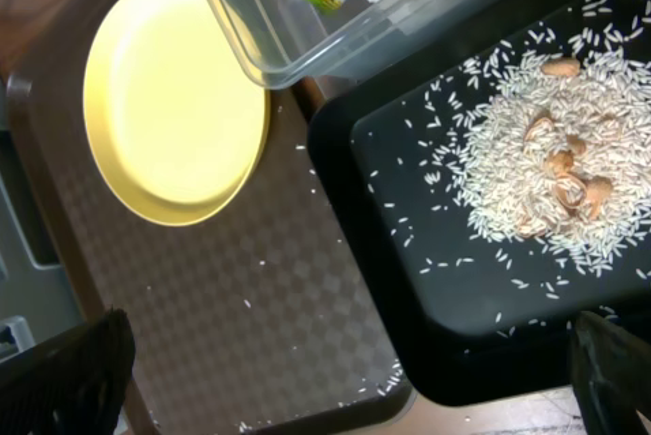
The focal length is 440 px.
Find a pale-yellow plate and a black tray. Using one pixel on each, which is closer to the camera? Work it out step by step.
Pale-yellow plate: pixel (175, 105), depth ≈ 35.1 cm
Black tray: pixel (467, 366), depth ≈ 27.0 cm
Depths: 27.0 < 35.1
Closer to the camera: black tray
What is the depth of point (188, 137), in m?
0.35
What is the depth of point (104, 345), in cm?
8.5
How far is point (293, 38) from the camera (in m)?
0.29
